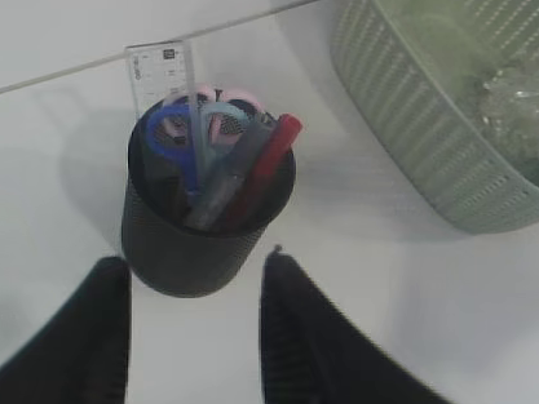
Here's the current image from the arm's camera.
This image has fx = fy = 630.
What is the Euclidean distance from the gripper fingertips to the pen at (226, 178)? 19.1 cm.
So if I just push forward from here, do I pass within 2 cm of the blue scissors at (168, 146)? No.
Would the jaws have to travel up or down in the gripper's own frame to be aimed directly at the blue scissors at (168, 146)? Down.
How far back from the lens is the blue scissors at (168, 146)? 30.5 cm.
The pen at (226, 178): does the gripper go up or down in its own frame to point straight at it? Down.
